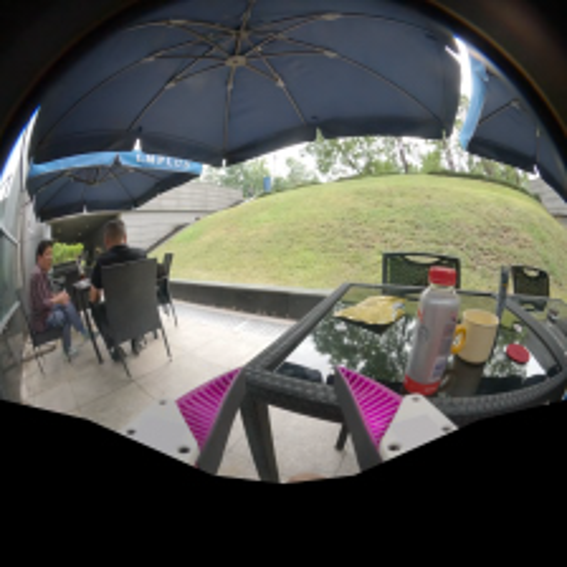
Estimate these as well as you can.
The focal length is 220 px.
Of the red cap at 441,277 and the spot at pixel 431,231, which lies nearer to the camera?
the red cap at 441,277

Distance of the grass slope at 330,229 relative to the spot at pixel 168,239?
~17.7 feet

In three-dimensional space, how far apart are the spot at pixel 368,206 and the spot at pixel 436,249?
~5.9 feet

Which is farther out, the spot at pixel 363,140 or the paved floor at 178,355?
the spot at pixel 363,140

